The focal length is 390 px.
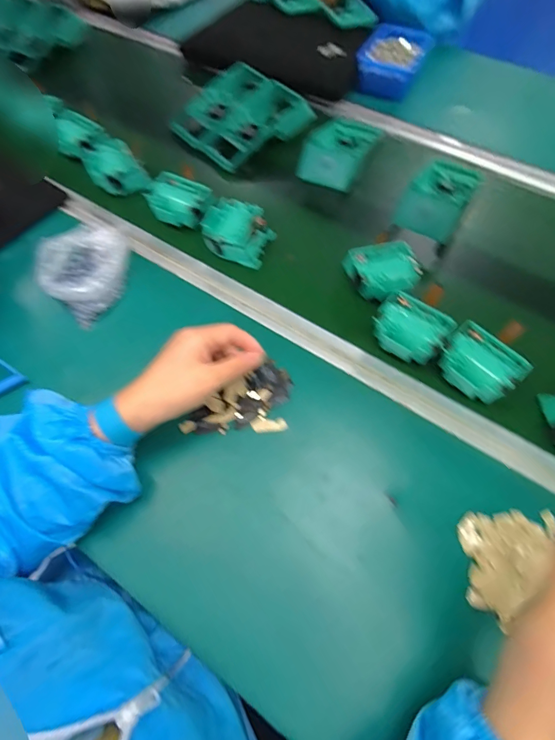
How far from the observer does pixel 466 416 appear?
43.0cm

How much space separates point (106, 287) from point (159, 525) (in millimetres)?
287

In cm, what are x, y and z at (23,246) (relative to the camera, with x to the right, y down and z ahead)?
(-35.7, -17.3, 55.3)

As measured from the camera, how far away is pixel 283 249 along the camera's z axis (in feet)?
1.86

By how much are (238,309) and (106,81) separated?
28.61 inches

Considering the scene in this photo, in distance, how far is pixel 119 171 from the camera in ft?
1.95

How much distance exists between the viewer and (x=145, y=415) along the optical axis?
0.36 metres

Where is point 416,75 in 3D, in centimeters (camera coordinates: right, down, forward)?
(25.7, -54.4, 72.8)

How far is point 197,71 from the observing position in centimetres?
84.5

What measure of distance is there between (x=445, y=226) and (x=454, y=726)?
52.5 centimetres

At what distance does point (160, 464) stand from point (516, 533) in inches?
13.90

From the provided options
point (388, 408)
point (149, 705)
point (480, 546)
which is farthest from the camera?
point (388, 408)

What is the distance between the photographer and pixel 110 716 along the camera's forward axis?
20.8 centimetres

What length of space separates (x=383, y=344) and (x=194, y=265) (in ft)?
0.88

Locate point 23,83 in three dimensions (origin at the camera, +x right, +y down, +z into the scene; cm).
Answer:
(-47.6, -53.7, 73.8)

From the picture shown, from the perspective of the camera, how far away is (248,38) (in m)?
0.83

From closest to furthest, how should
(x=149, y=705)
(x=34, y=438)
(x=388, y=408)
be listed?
(x=149, y=705)
(x=34, y=438)
(x=388, y=408)

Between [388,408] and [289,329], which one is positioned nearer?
[388,408]

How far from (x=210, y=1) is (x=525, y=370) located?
3.762 ft

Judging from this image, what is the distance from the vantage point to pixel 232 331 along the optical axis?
15.36 inches

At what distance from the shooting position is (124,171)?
1.953ft

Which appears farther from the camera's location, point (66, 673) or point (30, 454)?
point (30, 454)

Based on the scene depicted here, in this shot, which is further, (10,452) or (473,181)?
(473,181)
